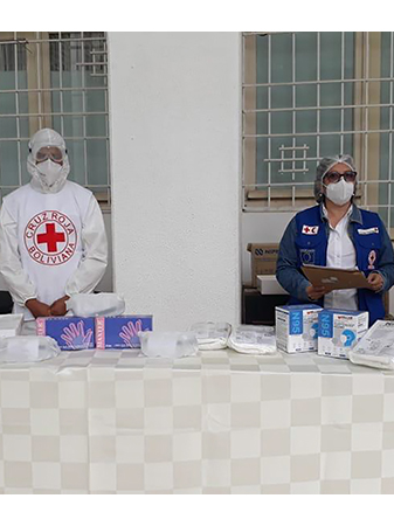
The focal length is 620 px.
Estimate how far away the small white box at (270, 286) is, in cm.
310.7
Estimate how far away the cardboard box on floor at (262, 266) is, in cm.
330.1
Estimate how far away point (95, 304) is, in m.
1.666
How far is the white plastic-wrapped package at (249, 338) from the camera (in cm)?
157.6
